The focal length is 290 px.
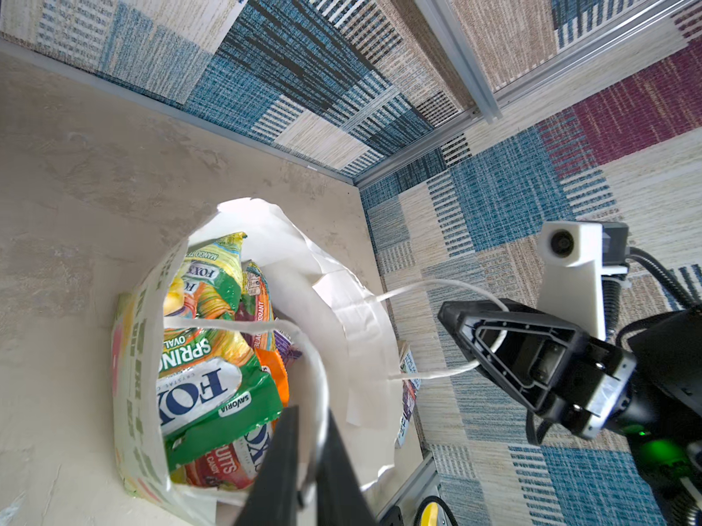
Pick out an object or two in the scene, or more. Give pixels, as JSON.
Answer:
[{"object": "cord handle", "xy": [321, 382]}]

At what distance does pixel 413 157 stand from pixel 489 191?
0.219 meters

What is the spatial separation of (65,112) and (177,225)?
18.6 centimetres

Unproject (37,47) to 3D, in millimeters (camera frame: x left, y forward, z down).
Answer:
(411, 319, -265)

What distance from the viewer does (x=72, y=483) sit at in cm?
25.4

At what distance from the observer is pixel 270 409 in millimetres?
238

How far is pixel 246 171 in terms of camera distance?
551mm

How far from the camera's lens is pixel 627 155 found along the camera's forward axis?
0.628 meters

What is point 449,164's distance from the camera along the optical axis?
810mm

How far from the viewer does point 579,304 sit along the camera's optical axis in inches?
10.18

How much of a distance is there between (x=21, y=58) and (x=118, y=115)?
0.113m

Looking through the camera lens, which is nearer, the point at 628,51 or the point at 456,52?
the point at 456,52

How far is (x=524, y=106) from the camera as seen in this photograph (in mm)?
717

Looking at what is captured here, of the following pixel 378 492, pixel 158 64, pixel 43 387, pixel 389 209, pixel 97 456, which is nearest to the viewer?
pixel 378 492

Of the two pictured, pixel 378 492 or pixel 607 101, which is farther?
pixel 607 101

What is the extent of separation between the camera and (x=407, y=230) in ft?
2.871

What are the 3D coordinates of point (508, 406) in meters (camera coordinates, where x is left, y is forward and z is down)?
(-0.344, 0.731, 0.300)

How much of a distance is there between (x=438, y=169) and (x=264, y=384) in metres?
0.719
